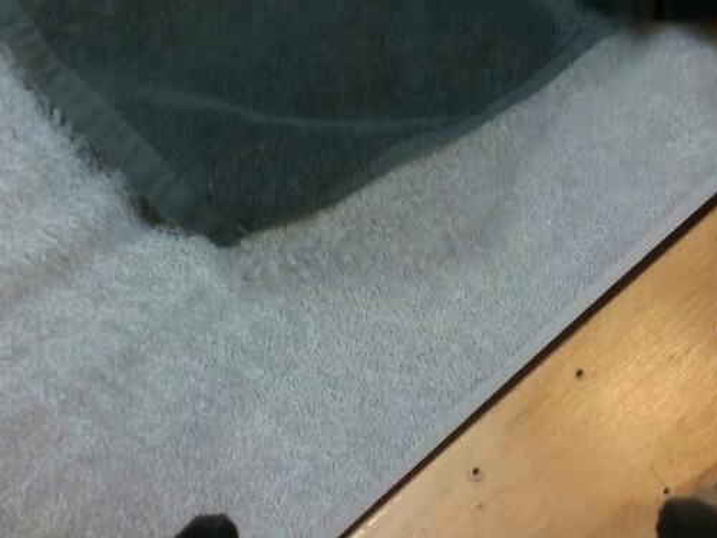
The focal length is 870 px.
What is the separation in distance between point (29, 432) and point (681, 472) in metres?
0.27

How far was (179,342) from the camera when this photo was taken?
1.074 feet

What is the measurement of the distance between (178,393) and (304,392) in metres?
0.05

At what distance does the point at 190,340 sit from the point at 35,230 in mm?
66

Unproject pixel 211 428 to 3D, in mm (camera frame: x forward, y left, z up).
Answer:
(329, 55, -59)

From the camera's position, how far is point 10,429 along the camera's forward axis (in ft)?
1.02

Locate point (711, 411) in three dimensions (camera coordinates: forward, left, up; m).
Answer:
(0.398, -0.164, -0.066)

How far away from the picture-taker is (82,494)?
315mm

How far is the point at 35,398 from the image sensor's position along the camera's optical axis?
1.031 ft

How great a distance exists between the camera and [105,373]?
318mm

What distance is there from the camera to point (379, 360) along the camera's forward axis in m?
0.35

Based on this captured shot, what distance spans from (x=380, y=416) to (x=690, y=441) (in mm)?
150

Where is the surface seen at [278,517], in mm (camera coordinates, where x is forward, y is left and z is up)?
(331, 30, -94)

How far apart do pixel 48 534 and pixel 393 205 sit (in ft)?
0.58

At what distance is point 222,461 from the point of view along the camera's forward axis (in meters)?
0.33

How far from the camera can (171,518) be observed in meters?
0.32

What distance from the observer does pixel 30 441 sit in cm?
31.1

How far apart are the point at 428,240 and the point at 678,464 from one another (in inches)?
6.10
